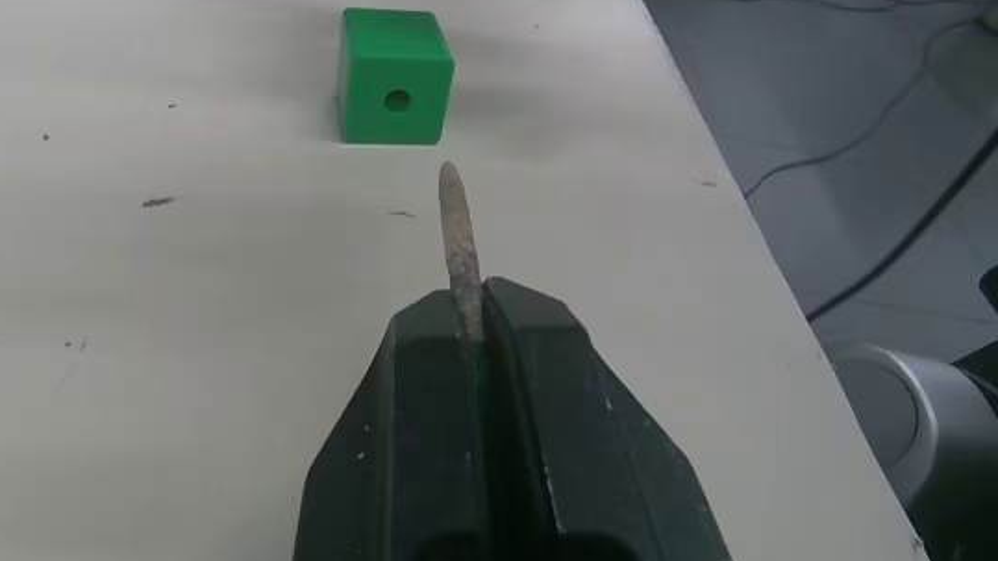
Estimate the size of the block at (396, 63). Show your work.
Physical span ~ 3.9 cm
Edges: (392, 144), (399, 10)
Span in pixels = sqrt((399 - 392)**2 + (144 - 10)**2) = 134 px
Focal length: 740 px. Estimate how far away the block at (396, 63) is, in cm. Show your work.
Distance from the camera = focal length * physical span / span in pixels = 740 * 3.9 / 134 = 21.5 cm
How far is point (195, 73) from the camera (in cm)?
22.8
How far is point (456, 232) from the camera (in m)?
0.110
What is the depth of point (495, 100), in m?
0.240
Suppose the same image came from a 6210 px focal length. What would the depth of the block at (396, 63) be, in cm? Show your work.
Distance from the camera = focal length * physical span / span in pixels = 6210 * 3.9 / 134 = 180.7 cm
